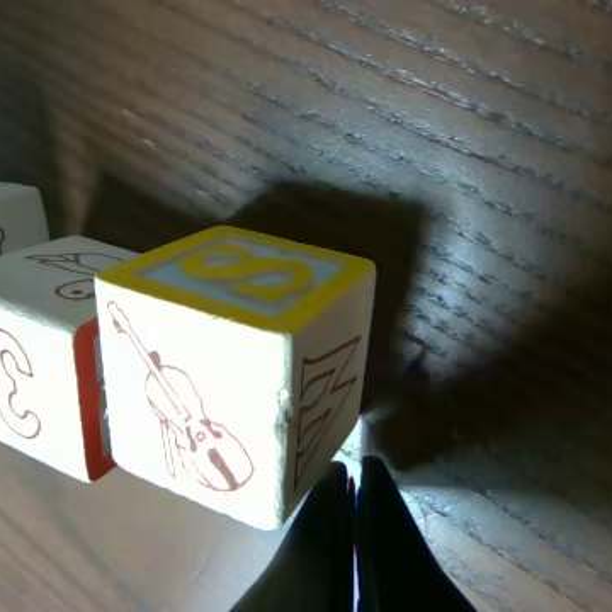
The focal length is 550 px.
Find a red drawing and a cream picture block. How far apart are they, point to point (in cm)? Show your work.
Red drawing: at (203, 447), depth: about 7.2 cm
Cream picture block: at (237, 308), depth: about 6.5 cm
Difference in the image plane: about 1.9 cm
Depth difference = 7.2 - 6.5 = 0.7 cm
Straight-line distance = sqrt(difference in the image plane^2 + depth difference^2) = sqrt(1.9^2 + 0.7^2) = 2.0 cm
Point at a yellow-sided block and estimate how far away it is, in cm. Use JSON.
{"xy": [259, 279], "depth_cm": 7.3}
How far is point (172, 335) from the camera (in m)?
0.067
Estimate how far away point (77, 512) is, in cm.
14.7
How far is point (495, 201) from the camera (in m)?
0.076
